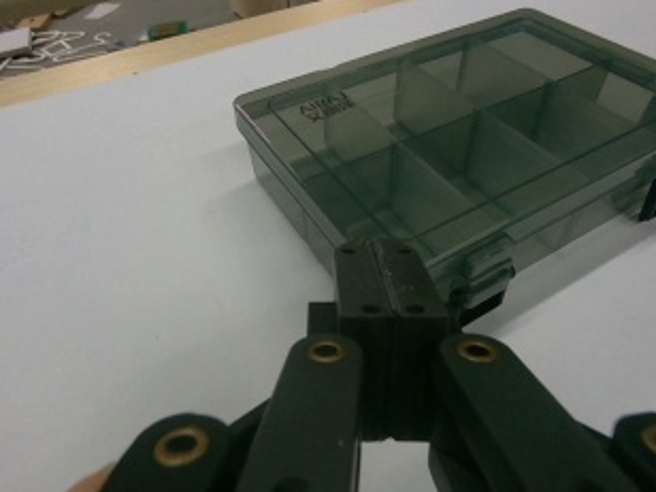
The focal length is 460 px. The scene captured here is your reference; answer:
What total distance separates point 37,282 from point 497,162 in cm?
21.8

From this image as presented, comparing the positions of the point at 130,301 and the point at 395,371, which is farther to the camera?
the point at 130,301

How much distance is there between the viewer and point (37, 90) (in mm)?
371

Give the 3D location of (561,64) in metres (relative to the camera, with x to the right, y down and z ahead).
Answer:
(0.134, -0.104, 0.262)

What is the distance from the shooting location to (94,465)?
15.3 cm

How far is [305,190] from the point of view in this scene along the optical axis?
185mm

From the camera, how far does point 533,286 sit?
198mm

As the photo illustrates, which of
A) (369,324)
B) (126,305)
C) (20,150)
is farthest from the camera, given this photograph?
(20,150)

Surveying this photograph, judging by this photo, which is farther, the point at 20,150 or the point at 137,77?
the point at 137,77

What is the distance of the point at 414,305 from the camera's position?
0.260 ft

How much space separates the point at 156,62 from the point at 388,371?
399 millimetres

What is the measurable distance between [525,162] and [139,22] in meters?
2.202

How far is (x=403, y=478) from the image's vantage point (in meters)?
0.148

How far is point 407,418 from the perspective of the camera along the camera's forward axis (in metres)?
0.079

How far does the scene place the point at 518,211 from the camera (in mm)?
171

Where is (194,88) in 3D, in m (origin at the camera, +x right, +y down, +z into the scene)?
(-0.093, -0.111, 0.325)

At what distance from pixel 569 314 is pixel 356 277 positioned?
0.138 meters

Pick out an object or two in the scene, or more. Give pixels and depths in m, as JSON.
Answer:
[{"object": "box", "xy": [490, 126], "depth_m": 0.213}]
